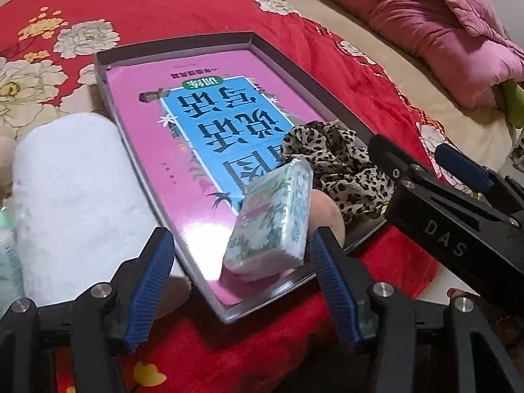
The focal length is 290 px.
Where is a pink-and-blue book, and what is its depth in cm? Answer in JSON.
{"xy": [210, 121], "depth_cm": 28.3}
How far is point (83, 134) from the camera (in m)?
0.160
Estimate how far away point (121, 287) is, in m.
0.075
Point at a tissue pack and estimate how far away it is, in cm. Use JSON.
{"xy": [271, 220], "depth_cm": 16.1}
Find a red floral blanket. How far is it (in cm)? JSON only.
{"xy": [163, 7], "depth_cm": 47.6}
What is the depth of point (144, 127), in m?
0.261
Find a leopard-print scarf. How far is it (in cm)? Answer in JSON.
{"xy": [338, 158], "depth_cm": 23.6}
